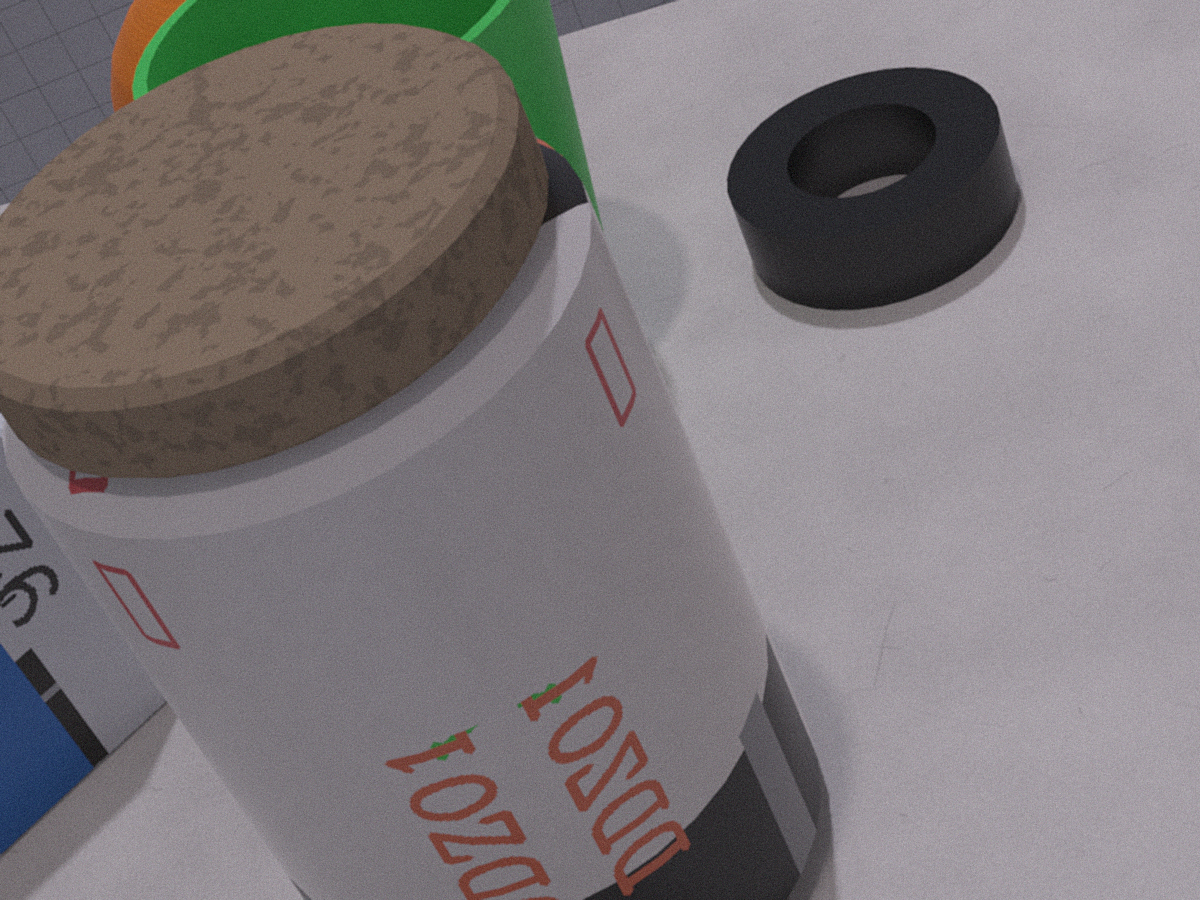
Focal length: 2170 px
- Find the true width of the roll of tape at (888, 223). Tell me briefly.
- Measured across, the roll of tape at (888, 223) comes to 6 centimetres.
- Find the distance between the jar at (395, 486) and the camera. Tell me briefly.
- The distance from the camera to the jar at (395, 486) is 26 centimetres.
